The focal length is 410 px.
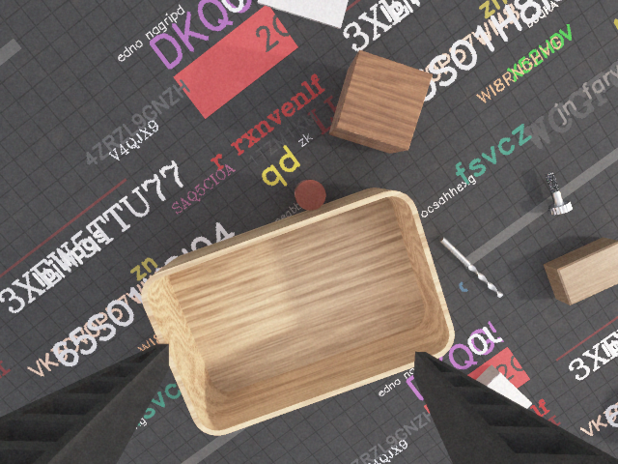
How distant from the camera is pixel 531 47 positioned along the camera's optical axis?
29.0cm

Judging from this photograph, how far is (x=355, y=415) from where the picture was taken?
0.324m

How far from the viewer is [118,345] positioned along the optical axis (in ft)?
1.004

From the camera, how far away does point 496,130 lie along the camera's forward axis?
0.976ft

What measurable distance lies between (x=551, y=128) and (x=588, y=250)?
0.311 ft

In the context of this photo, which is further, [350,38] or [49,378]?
[49,378]

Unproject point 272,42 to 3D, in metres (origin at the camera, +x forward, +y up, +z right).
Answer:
(0.281, 0.131, -0.025)

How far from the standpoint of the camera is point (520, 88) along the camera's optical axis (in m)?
0.294

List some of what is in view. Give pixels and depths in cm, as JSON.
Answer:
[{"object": "bolt", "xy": [556, 196], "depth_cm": 29.7}, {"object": "block", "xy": [379, 103], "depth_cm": 24.5}, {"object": "bin", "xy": [299, 309], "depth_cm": 30.6}, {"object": "cylinder", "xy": [310, 194], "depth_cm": 26.9}]

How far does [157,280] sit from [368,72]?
0.610 feet

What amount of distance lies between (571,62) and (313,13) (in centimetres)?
18.9

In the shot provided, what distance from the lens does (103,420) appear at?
0.116 meters

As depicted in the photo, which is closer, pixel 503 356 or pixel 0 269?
pixel 0 269

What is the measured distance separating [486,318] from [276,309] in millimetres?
164

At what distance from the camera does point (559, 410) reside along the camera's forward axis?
1.093 ft

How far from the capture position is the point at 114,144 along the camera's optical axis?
11.23 inches

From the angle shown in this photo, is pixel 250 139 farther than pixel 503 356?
No

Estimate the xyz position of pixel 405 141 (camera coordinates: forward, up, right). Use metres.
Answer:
(0.249, 0.055, 0.059)
